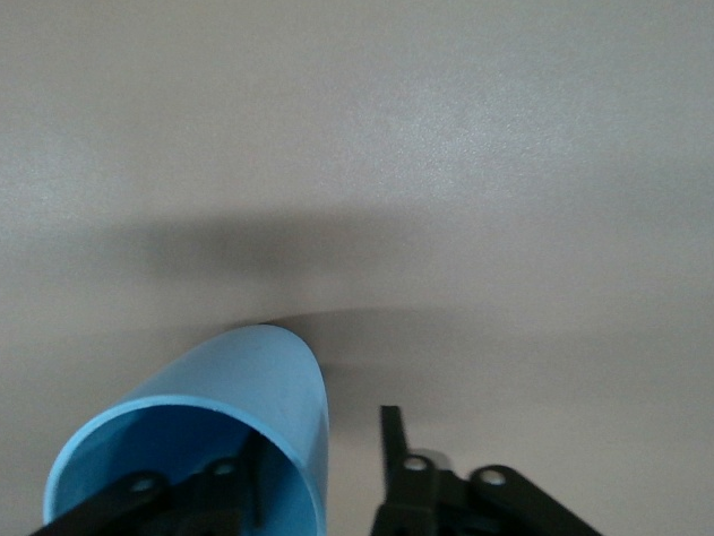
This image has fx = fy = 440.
For this photo, is point (533, 458) or point (234, 506) closer to the camera? Point (234, 506).
For this photo, is point (464, 487) or point (543, 80) closer to the camera? Point (464, 487).
Determine whether point (306, 250) is positioned at a distance of less than 15 centimetres from the camera. Yes or no? No.
How far into the scene is point (152, 55), counting from the camera? I need it in centimetres. No need to be exact. 20 centimetres.
What depth does the camera see point (618, 58) at? I need it in centimetres. No need to be exact. 19 centimetres.
